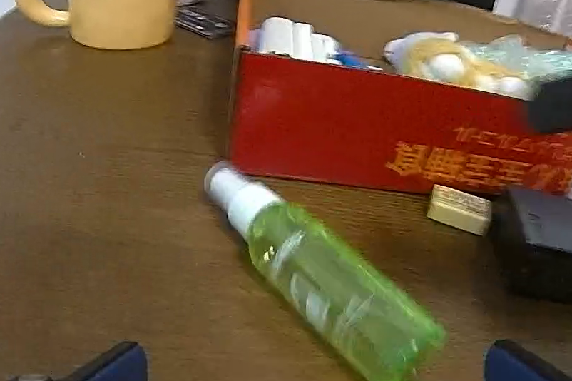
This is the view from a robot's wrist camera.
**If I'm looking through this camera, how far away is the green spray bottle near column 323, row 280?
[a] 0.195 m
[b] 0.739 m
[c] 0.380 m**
a

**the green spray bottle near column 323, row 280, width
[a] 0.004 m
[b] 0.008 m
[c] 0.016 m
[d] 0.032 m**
d

